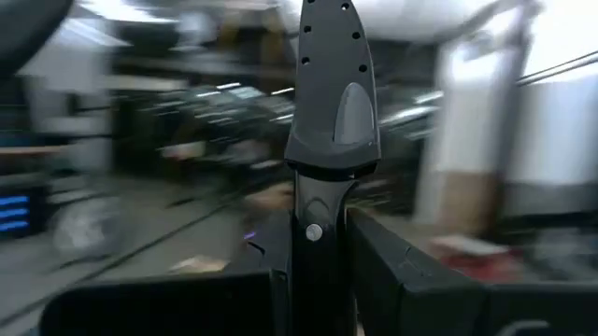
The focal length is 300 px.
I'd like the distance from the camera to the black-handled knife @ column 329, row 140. The depth is 0.4 ft.
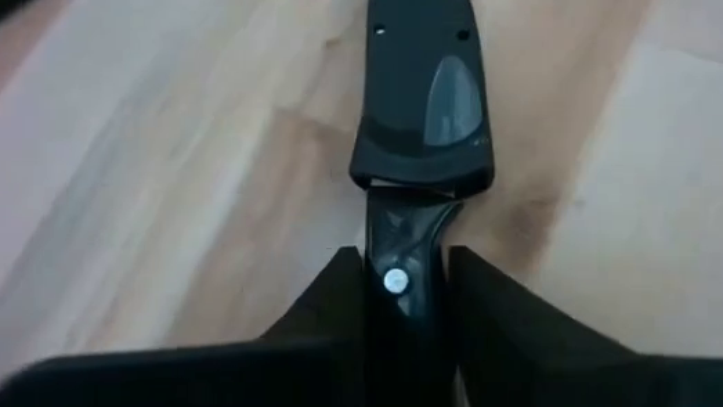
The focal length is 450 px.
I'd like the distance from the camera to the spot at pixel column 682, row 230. The depth is 0.3 ft.
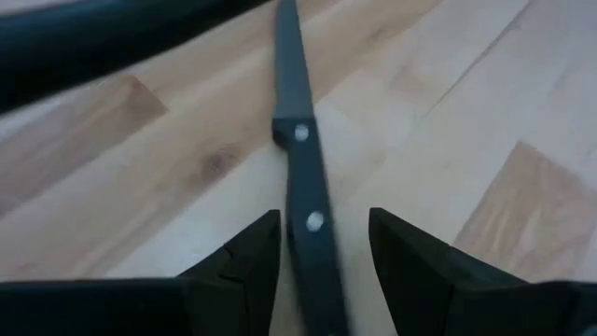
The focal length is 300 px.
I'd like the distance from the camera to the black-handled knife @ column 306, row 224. The depth is 0.4 ft.
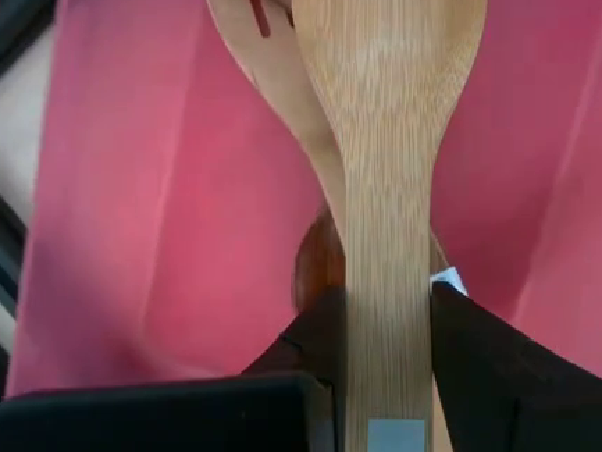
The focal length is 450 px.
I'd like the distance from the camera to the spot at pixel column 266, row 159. The depth is 0.7 ft.
